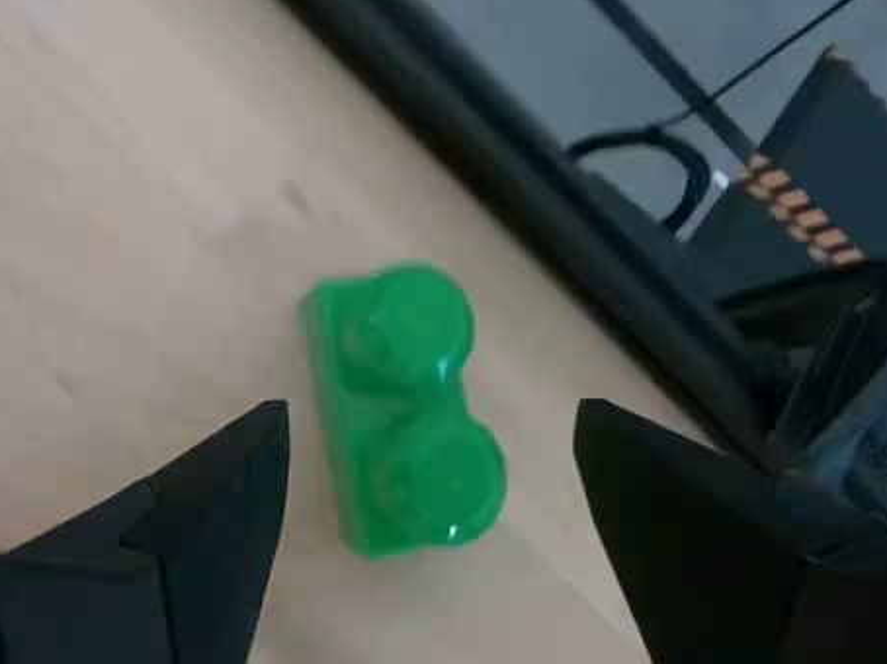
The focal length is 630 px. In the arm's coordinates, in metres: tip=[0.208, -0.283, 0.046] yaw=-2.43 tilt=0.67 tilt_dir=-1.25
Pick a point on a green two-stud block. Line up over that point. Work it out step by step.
Green two-stud block: pixel (405, 415)
Going straight down, the gripper lands at: (421, 427)
Offset right in the image ≈ 0.000 m
Offset up in the image ≈ 0.003 m
Image right, in the arm's axes = (cos(yaw), sin(yaw)) = (cos(-2.43), sin(-2.43)) = (-0.757, -0.653)
Image up, in the arm's axes = (-sin(yaw), cos(yaw)) = (0.653, -0.757)
Move = offset right × image right + offset up × image up = 0.000 × (-0.757, -0.653) + 0.003 × (0.653, -0.757) = (0.002, -0.002) m
Target = tip + move = (0.208, -0.283) + (0.002, -0.002) = (0.210, -0.285) m
Length of the move = √(0.002² + (-0.002)²) = 0.003 m
Already lined up (within 0.02 m)? 0.003 < 0.02, so yes
